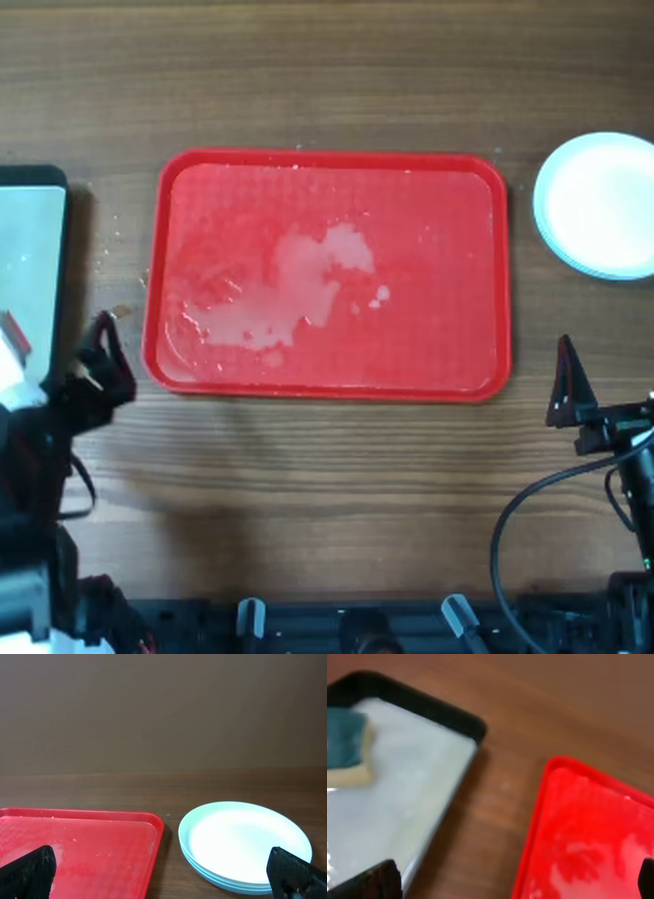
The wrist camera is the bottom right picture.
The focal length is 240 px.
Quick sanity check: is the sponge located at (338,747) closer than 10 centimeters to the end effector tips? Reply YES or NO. NO.
